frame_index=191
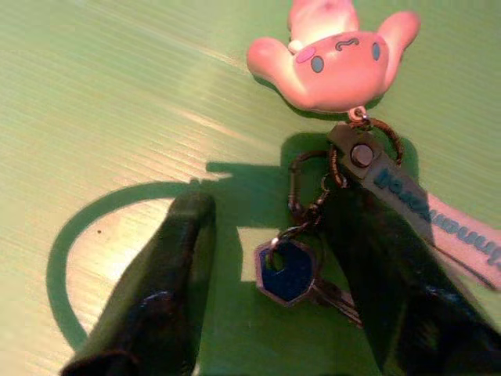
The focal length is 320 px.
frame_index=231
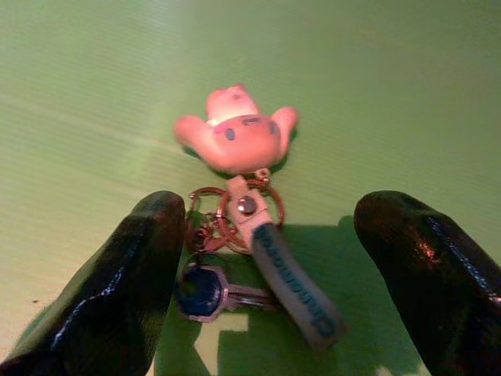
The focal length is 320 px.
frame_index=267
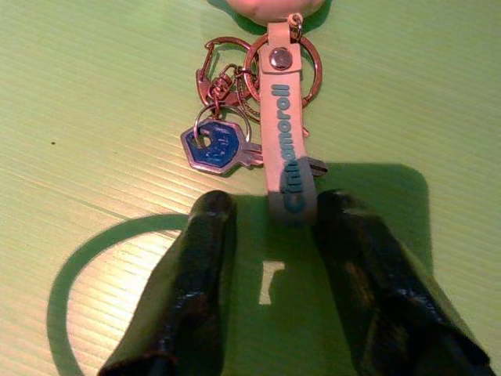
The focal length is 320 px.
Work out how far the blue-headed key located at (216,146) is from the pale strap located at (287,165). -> Just about 25 mm.
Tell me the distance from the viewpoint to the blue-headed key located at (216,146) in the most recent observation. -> The blue-headed key located at (216,146) in the most recent observation sits about 107 mm away.
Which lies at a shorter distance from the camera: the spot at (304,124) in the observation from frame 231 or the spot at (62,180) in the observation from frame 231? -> The spot at (62,180) in the observation from frame 231, by the look of it.
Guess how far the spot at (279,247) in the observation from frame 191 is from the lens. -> Roughly 100 mm.
